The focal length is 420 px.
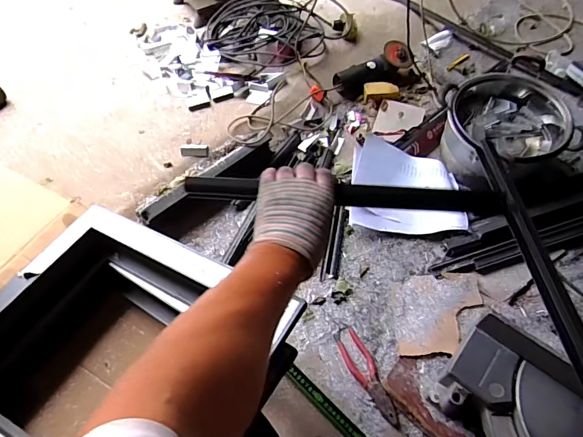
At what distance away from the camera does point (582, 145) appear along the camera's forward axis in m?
0.93

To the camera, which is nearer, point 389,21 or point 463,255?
point 463,255

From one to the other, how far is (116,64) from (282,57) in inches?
21.69

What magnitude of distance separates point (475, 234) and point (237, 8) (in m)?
1.03

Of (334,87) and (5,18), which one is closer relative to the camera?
(334,87)

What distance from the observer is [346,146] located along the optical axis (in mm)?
1155

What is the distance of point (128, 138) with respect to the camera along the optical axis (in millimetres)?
1130

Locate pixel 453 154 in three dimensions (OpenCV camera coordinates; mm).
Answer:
(413, -163, 1057)

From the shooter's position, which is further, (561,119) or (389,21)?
(389,21)

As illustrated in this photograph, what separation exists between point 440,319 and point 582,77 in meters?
0.96

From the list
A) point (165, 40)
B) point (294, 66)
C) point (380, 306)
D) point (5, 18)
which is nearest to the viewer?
point (380, 306)

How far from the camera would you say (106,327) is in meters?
0.87

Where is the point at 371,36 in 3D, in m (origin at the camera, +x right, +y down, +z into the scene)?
(0.268, -0.609, 1.391)

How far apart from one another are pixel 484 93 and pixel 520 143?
0.22 meters

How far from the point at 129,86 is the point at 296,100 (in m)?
0.52

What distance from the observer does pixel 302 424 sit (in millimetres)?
776

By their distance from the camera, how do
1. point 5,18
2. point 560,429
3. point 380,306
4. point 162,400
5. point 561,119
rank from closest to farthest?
1. point 162,400
2. point 560,429
3. point 380,306
4. point 561,119
5. point 5,18

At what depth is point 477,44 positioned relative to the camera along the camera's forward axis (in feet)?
4.58

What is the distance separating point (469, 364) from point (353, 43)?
1.04m

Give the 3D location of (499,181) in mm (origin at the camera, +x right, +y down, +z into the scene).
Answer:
(250, -44, 495)

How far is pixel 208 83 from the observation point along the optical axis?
3.997 feet

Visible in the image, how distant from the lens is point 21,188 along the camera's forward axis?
1012 millimetres

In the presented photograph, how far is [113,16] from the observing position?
1.57 metres
